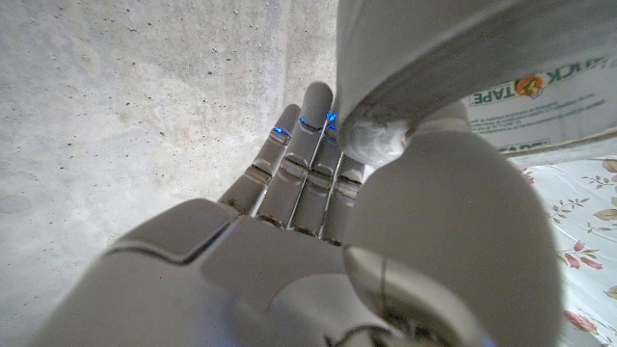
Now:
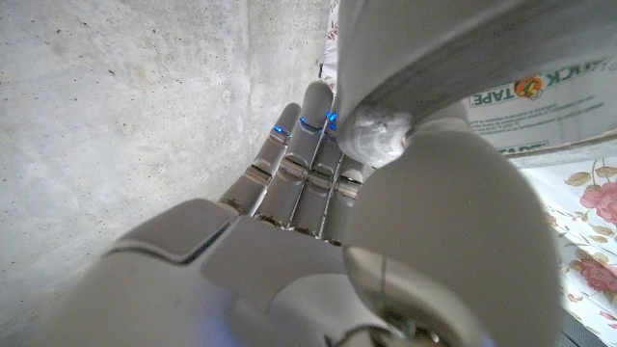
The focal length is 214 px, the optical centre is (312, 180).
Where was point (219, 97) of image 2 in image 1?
[249, 152]
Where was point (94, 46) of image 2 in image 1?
[153, 114]
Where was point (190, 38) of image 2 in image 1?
[233, 105]
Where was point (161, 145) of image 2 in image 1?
[191, 192]
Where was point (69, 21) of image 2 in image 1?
[138, 96]
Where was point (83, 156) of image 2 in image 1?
[121, 202]
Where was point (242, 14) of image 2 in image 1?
[280, 86]
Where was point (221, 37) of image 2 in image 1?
[259, 104]
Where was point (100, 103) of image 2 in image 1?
[147, 158]
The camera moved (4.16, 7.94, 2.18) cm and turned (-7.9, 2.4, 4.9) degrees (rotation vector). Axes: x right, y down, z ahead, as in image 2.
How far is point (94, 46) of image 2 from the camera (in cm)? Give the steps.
Match in image 1: (153, 114)
Lens distortion: small, but non-square pixels can throw off triangulation
Estimated depth ≈ 44.7 cm
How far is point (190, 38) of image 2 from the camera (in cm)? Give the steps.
Match in image 1: (233, 105)
Lens distortion: small, but non-square pixels can throw off triangulation
Estimated depth ≈ 55.4 cm
